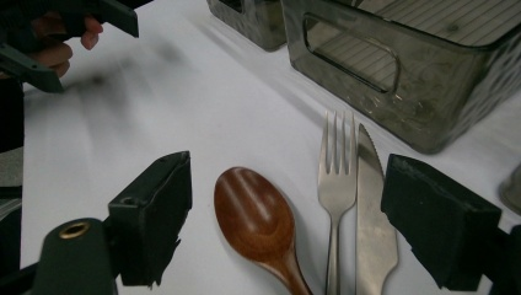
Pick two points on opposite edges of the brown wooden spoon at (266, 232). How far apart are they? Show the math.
True size ≈ 3.8 cm
Edges: (227, 242), (294, 225)
Apparent size = √((294 − 227)² + (242 − 225)²) = 69 px
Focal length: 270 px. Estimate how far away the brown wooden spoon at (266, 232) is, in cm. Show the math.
Depth = focal length × true size / apparent size = 270 × 3.8 / 69 = 14.9 cm
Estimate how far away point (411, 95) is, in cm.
14.9
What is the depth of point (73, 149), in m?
0.254
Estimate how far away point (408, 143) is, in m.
0.172
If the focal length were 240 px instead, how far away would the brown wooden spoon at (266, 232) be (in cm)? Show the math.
Depth = focal length × true size / apparent size = 240 × 3.8 / 69 = 13.2 cm
